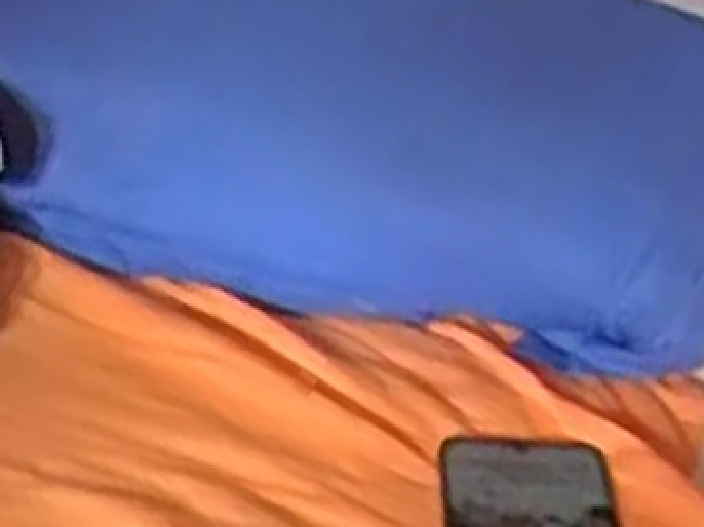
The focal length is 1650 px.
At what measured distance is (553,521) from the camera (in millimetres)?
716

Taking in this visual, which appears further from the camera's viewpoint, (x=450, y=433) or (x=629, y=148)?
(x=629, y=148)

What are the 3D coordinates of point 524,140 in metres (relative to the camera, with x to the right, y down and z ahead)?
(0.100, -0.071, 0.964)

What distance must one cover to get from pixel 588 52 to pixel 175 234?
26.3 centimetres

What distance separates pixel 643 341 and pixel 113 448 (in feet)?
0.937

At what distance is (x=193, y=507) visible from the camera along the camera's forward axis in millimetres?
719

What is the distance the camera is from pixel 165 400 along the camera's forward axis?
32.05 inches

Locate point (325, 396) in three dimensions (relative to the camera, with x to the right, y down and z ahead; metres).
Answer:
(-0.013, 0.067, 0.821)

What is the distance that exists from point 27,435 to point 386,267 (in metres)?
0.243

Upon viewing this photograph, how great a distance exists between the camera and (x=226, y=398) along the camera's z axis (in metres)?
0.824

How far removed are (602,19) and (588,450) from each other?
0.310m

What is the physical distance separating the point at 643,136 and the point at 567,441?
216 mm

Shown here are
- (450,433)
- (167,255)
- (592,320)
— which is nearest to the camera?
(450,433)

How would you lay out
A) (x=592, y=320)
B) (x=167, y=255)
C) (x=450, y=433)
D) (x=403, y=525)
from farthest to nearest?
(x=167, y=255) > (x=592, y=320) > (x=450, y=433) > (x=403, y=525)

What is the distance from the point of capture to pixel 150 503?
0.719 m

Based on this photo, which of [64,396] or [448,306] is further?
[448,306]

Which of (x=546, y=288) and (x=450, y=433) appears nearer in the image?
(x=450, y=433)

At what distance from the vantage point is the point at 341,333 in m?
0.902

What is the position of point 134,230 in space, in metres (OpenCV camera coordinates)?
(-0.128, -0.019, 0.965)

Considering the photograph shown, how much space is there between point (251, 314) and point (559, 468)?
0.691ft

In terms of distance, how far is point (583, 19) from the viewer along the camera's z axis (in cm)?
98.8

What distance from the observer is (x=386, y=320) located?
918 mm

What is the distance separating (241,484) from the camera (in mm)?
744
